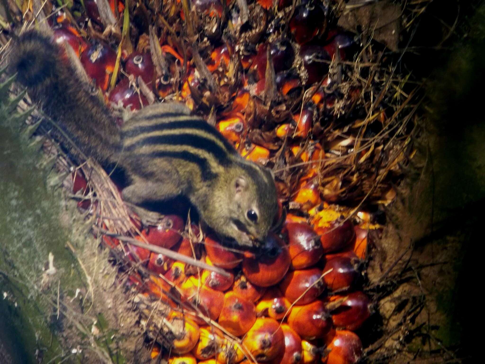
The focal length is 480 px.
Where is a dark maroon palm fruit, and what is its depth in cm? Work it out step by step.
Position in the image: (99, 63)
Opposite edges: (96, 43), (103, 90)
Size in pixels = sqrt((103 - 96)^2 + (90 - 43)^2) = 48 px
Actual size ≈ 3.4 cm
Depth = focal length * actual size / size in pixels = 480 * 3.4 / 48 = 34.0 cm
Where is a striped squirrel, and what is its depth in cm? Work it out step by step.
Position in the image: (151, 146)
Opposite edges: (7, 59), (271, 222)
Size in pixels = sqrt((271 - 7)^2 + (222 - 59)^2) = 310 px
Actual size ≈ 22.6 cm
Depth = focal length * actual size / size in pixels = 480 * 22.6 / 310 = 35.0 cm
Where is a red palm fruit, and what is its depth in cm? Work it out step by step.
Position in the image: (267, 263)
Opposite edges: (252, 283), (284, 241)
Size in pixels = sqrt((284 - 252)^2 + (283 - 241)^2) = 53 px
Actual size ≈ 3.6 cm
Depth = focal length * actual size / size in pixels = 480 * 3.6 / 53 = 32.6 cm
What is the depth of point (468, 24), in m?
0.289
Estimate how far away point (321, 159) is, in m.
0.368
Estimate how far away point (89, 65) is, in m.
0.330
